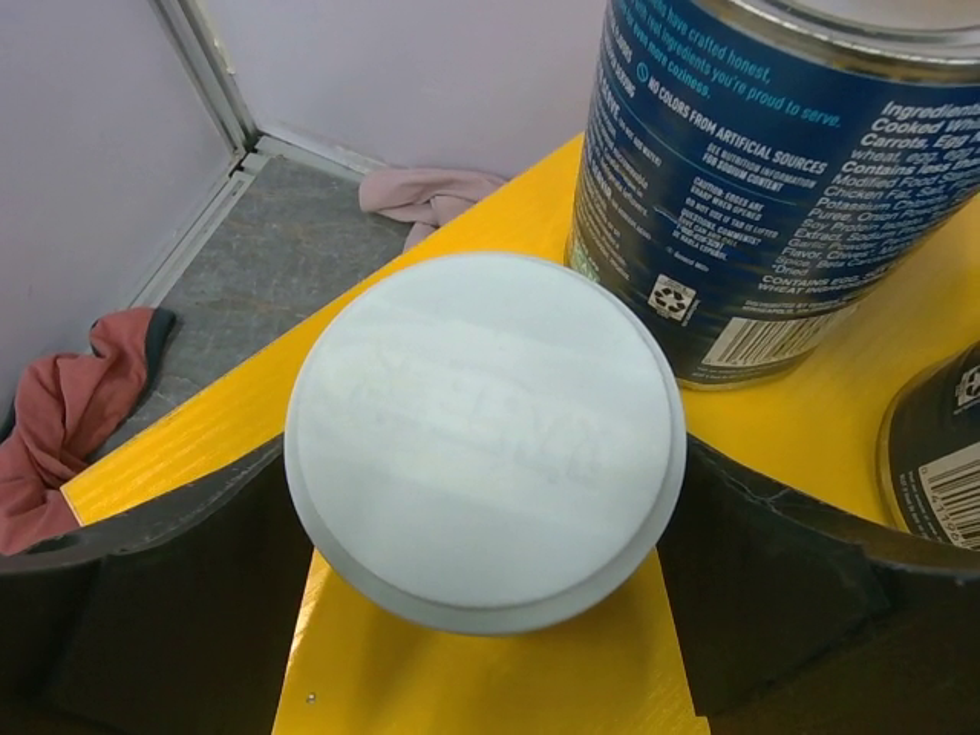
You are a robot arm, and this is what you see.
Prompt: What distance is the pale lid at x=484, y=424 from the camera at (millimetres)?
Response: The pale lid at x=484, y=424 sits about 95 mm away.

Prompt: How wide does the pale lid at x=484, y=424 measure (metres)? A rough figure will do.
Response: 0.06 m

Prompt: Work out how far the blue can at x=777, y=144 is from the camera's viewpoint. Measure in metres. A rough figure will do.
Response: Looks like 0.09 m.

